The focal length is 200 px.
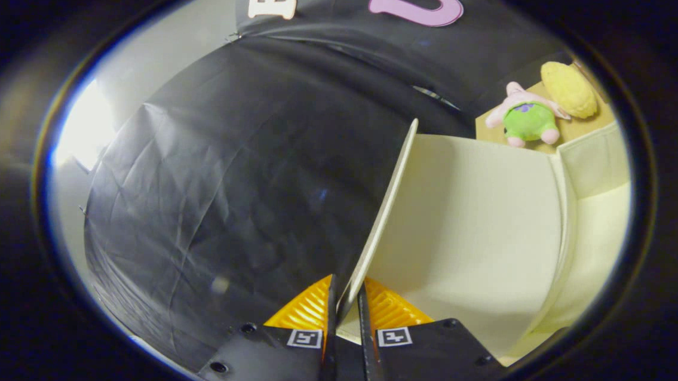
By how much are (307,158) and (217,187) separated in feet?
0.799

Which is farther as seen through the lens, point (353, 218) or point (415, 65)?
point (415, 65)

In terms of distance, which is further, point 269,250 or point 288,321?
point 269,250

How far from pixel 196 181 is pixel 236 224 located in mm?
183

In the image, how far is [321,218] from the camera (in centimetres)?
44.3

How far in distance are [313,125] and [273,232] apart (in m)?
0.334

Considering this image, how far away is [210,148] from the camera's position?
1.449 ft

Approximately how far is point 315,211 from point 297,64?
0.606m

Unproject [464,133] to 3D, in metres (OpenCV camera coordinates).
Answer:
(0.479, -0.261, 0.617)

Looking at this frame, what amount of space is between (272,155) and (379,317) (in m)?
0.463

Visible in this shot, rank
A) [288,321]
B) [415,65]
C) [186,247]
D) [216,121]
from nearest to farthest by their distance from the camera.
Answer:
[288,321], [186,247], [216,121], [415,65]

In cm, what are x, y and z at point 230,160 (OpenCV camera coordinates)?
(-27.7, -9.1, 44.4)

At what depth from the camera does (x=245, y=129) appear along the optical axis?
1.543 ft

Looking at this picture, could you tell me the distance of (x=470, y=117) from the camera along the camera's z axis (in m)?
0.663

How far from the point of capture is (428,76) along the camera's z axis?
0.597 meters

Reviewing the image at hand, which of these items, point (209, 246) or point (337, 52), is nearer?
point (209, 246)

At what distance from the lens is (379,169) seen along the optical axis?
50.4cm

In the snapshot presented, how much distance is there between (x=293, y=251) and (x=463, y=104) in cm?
87.7

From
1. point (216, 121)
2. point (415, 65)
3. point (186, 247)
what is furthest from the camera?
point (415, 65)

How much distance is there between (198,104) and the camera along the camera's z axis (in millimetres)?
467

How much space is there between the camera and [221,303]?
1.110ft

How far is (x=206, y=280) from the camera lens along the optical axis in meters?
0.351

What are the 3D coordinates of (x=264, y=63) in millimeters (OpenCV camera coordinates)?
(-290, -558, 549)
